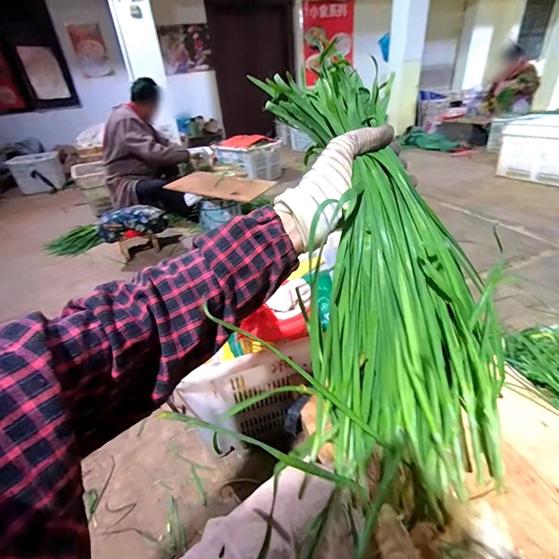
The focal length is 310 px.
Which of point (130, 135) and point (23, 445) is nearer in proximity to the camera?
point (23, 445)

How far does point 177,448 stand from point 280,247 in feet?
2.46

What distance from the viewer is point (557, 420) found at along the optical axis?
0.54 m

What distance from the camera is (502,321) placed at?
1.07 m

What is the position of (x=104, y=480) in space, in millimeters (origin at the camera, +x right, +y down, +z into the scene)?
(-431, 493, 760)

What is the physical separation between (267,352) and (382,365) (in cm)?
34.5

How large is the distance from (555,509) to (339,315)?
1.521ft

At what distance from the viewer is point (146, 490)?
736 mm

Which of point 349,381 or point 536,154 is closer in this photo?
point 349,381

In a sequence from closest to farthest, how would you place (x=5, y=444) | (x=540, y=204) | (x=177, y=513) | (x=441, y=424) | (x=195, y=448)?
(x=5, y=444), (x=441, y=424), (x=177, y=513), (x=195, y=448), (x=540, y=204)

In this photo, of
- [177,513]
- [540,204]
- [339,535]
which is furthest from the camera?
[540,204]

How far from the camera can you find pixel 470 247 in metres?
1.54

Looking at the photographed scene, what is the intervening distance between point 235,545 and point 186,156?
2.04 metres

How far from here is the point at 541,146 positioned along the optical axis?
6.292 feet

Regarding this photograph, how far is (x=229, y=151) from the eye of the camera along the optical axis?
8.385 feet

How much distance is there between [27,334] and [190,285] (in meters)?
0.12

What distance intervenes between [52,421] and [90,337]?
0.196ft

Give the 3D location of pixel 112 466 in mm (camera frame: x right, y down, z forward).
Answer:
(-425, 478, 789)

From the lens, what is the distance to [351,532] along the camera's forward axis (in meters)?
0.42

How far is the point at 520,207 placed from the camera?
5.930ft

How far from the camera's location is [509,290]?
1180mm

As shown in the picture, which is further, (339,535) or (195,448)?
(195,448)

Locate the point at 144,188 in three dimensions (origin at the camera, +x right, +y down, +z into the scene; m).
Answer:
(-0.857, -0.580, 1.966)
